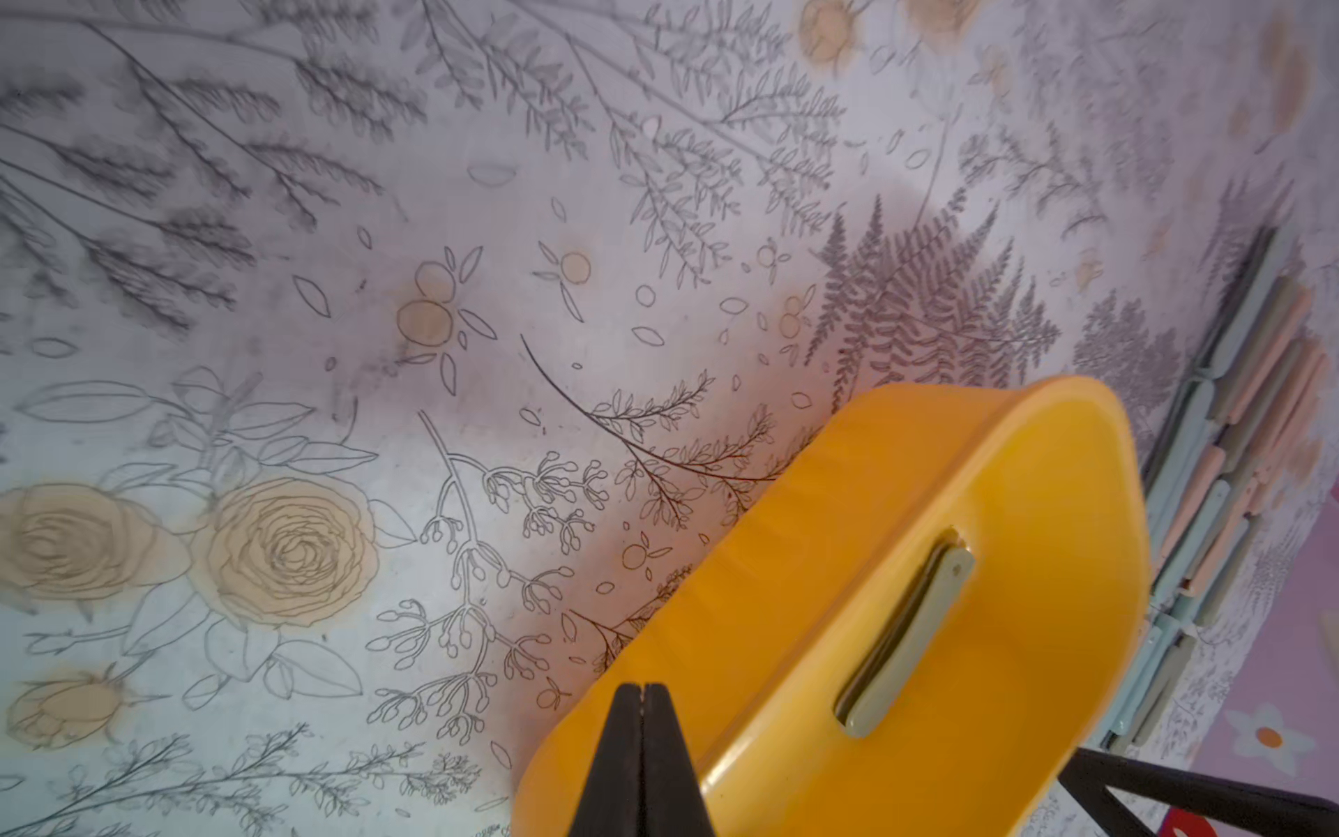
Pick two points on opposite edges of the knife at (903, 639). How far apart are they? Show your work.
Actual size ~ 9.6 cm
Opposite edges: (845, 731), (965, 543)
Apparent size = sqrt((965 - 845)**2 + (731 - 543)**2) = 223 px
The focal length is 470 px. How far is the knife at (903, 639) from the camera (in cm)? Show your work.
Depth = focal length * actual size / apparent size = 470 * 9.6 / 223 = 20.2 cm
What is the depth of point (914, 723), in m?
0.22
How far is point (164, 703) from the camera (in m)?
0.12
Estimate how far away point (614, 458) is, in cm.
14.9
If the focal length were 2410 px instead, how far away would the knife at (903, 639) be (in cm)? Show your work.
Depth = focal length * actual size / apparent size = 2410 * 9.6 / 223 = 103.7 cm
